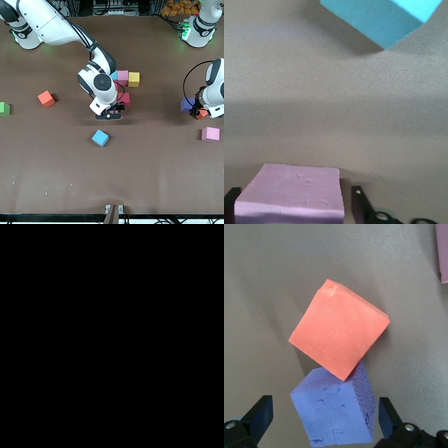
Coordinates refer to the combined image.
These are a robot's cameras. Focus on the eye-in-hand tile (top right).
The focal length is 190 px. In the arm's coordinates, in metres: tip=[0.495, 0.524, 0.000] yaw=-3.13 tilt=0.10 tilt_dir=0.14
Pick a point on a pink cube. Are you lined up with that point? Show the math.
Pink cube: pixel (291, 198)
Where the gripper would land: (297, 188)
Error right in the picture: about 0.005 m (measured parallel to the ground, though from here the point appears left of the landing spot)
Error up in the picture: about 0.021 m (measured parallel to the ground, though from here the point appears below the landing spot)
Picture right, in the arm's axes = (cos(yaw), sin(yaw)) = (cos(-3.13), sin(-3.13)) = (-1.000, -0.012)
Picture up, in the arm's axes = (-sin(yaw), cos(yaw)) = (0.012, -1.000)
Move = error right * picture right + error up * picture up = 0.005 * (-1.000, -0.012) + 0.021 * (0.012, -1.000) = (-0.005, -0.021) m
New position = tip + move = (0.495, 0.524) + (-0.005, -0.021) = (0.490, 0.503) m
Distance to move = sqrt((-0.005)^2 + (-0.021)^2) = 0.022 m
Lined up (within 0.02 m)? 0.022 >= 0.02, so no
